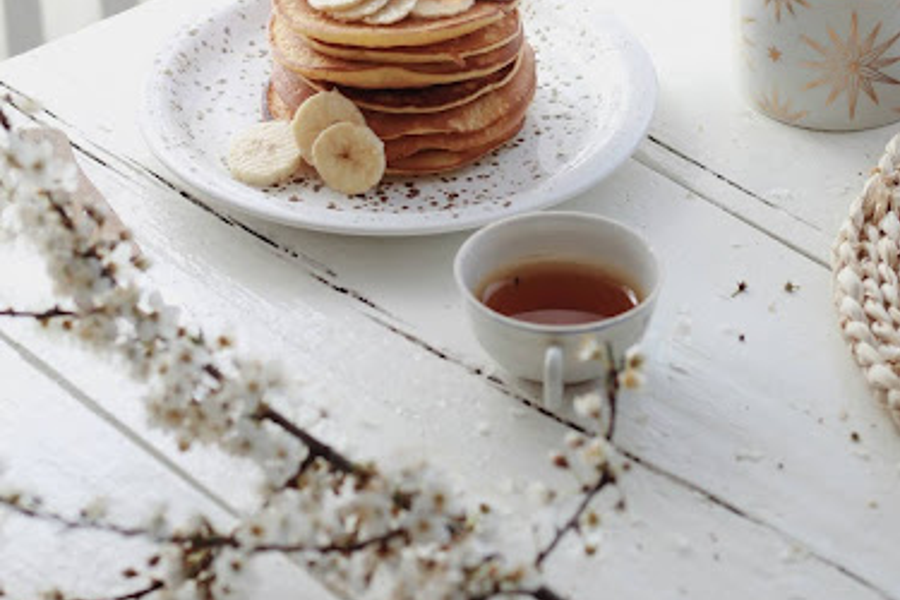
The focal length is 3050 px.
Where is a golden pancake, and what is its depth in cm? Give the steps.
Position in the image: (428, 116)
Edges: (277, 106), (529, 102)
Apparent size = sqrt((529 - 277)**2 + (106 - 102)**2) = 252 px
Actual size ~ 10.5 cm
Distance from the camera = focal length * actual size / apparent size = 3050 * 10.5 / 252 = 127.1 cm
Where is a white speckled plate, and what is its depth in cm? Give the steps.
Position in the image: (469, 198)
Edges: (142, 126), (646, 121)
Apparent size = sqrt((646 - 142)**2 + (126 - 121)**2) = 504 px
Actual size ~ 21.4 cm
Distance from the camera = focal length * actual size / apparent size = 3050 * 21.4 / 504 = 129.5 cm
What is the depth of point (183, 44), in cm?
134.1
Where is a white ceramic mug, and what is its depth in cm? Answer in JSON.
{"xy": [841, 25], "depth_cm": 127.2}
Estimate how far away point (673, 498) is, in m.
1.114
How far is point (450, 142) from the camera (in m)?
1.261
